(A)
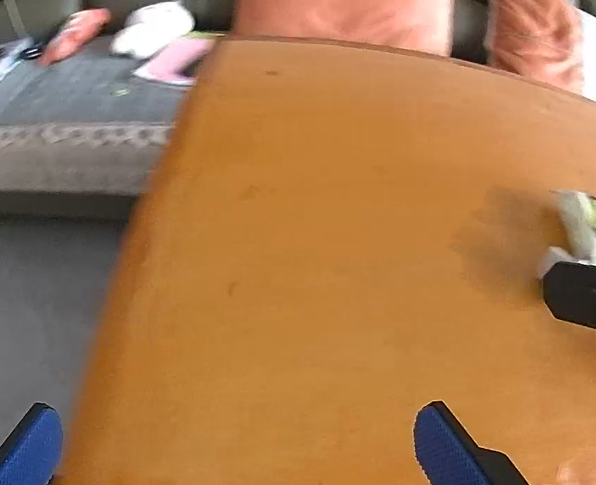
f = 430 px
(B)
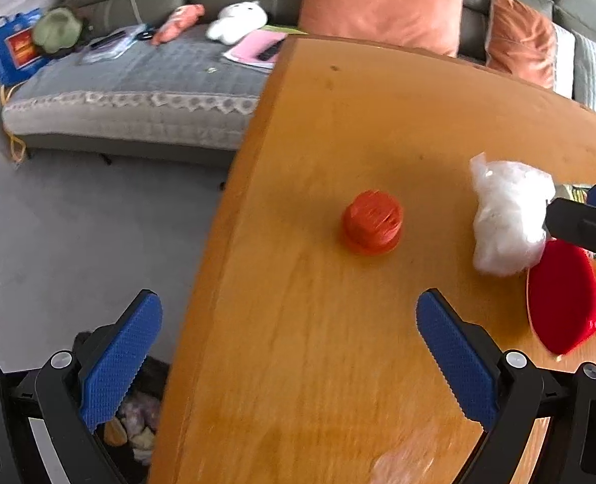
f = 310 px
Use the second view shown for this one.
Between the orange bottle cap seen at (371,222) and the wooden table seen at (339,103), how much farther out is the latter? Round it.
10 centimetres.
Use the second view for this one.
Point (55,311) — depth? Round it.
83 centimetres.
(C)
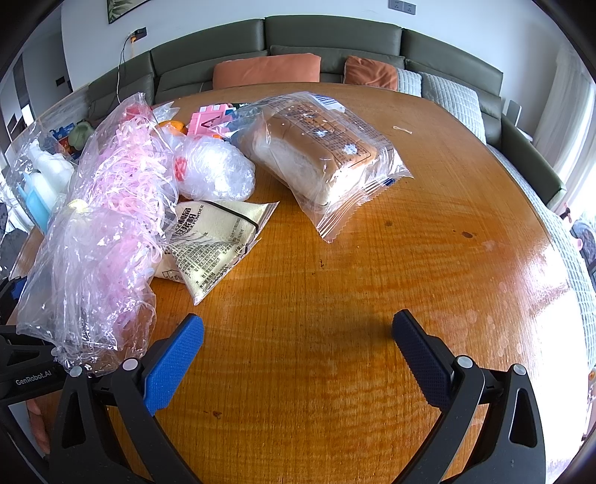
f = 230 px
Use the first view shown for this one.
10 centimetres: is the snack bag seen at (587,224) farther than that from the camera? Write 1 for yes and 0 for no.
1
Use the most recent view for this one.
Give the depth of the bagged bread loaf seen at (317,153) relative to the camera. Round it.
12 centimetres.
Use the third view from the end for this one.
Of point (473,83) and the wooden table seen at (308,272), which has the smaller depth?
The wooden table seen at (308,272).
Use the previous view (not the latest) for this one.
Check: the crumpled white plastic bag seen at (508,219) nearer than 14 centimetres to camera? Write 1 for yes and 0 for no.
0
